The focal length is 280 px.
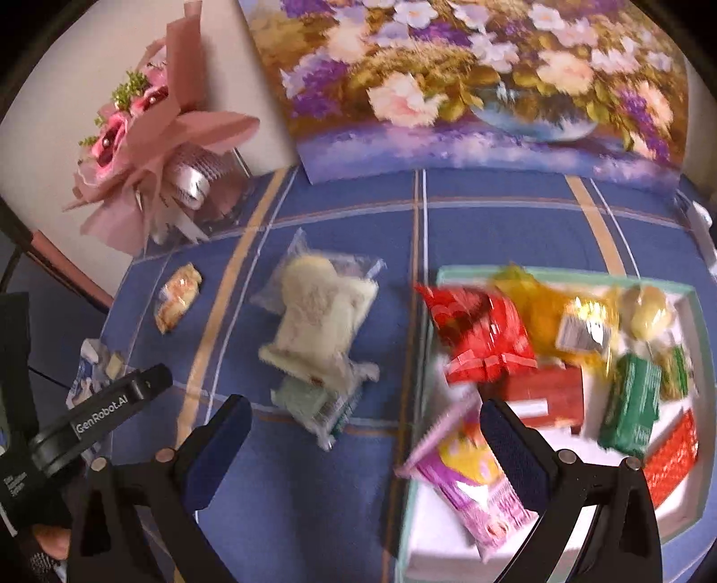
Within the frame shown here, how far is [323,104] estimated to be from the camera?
259 millimetres

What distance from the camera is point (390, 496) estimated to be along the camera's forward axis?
0.17 meters

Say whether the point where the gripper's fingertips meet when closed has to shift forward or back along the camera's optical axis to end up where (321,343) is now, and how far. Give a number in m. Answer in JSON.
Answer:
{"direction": "forward", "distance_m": 0.055}

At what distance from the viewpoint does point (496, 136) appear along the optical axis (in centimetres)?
24.7

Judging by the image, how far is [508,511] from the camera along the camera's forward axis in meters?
0.11

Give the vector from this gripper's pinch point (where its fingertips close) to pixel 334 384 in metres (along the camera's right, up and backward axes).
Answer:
(-0.020, -0.011, -0.055)

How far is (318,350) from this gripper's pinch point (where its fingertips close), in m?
0.06

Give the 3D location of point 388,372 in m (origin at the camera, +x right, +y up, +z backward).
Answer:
(0.020, -0.045, -0.210)

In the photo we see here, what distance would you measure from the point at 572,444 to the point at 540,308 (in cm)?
10.5

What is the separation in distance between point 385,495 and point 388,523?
23 mm

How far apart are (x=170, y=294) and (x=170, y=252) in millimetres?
183

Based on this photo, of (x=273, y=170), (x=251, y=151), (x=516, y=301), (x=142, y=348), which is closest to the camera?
(x=516, y=301)

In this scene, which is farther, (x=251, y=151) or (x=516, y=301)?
(x=251, y=151)

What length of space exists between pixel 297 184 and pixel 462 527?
1.468ft

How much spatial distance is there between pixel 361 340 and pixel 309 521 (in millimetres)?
158

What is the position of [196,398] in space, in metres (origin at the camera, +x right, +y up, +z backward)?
(-0.179, -0.089, -0.248)

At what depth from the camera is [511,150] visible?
25.6 centimetres

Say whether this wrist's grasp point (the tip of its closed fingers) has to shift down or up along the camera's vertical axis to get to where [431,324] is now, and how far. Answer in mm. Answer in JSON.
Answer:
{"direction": "up", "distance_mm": 30}

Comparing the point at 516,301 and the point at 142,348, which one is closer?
the point at 516,301

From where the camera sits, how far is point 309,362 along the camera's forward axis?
0.18m

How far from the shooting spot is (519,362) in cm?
15.0

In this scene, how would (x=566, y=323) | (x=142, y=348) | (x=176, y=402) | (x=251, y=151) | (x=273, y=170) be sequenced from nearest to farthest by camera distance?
1. (x=566, y=323)
2. (x=176, y=402)
3. (x=142, y=348)
4. (x=251, y=151)
5. (x=273, y=170)

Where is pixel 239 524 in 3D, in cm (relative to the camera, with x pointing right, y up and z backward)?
(-11.1, -18.7, -17.5)

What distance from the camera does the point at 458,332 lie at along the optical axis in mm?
171

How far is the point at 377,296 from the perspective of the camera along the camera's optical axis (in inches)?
9.60

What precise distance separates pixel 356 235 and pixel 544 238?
19.7 cm
